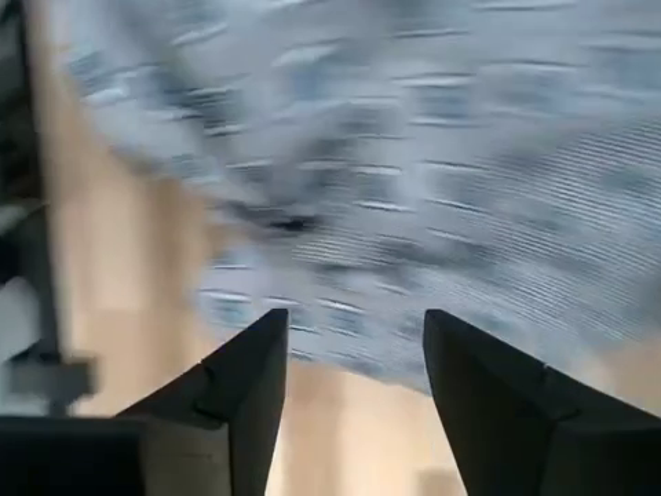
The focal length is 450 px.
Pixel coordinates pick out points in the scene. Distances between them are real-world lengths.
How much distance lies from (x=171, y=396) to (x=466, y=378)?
51mm

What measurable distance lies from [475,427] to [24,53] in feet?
1.06

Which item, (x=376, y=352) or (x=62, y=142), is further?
(x=62, y=142)

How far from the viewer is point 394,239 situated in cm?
18.1

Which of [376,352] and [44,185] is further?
[44,185]

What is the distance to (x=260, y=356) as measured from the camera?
78 millimetres

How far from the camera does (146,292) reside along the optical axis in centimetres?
28.6

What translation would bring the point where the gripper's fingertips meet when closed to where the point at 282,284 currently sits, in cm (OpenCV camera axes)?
(-2.7, -0.3, 8.7)

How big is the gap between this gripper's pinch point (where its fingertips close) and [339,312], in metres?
0.09

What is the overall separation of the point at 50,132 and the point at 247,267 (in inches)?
7.00

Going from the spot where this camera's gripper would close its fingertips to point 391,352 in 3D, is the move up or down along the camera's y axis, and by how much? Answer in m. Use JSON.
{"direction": "down", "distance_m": 0.027}

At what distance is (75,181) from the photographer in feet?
0.91

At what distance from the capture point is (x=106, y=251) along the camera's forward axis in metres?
0.28

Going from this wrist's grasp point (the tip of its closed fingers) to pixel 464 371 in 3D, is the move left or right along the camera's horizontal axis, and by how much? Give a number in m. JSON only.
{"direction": "right", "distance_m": 0.018}

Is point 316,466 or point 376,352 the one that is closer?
point 376,352

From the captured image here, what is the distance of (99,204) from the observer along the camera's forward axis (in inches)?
11.02

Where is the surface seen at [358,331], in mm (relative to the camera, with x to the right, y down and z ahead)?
(12, 37, 199)

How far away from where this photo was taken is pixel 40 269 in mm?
281

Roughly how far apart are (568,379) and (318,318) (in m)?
0.14

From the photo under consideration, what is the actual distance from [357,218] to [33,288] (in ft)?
0.76

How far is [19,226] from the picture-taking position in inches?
10.79

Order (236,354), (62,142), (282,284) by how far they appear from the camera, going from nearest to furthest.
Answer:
(236,354), (282,284), (62,142)

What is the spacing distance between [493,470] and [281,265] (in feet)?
0.43

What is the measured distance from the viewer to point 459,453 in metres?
0.09

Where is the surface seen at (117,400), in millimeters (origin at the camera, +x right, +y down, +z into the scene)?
(-142, 102, 294)

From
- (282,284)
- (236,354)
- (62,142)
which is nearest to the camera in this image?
(236,354)

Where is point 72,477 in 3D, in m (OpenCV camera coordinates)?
(-0.022, 0.019, 0.036)
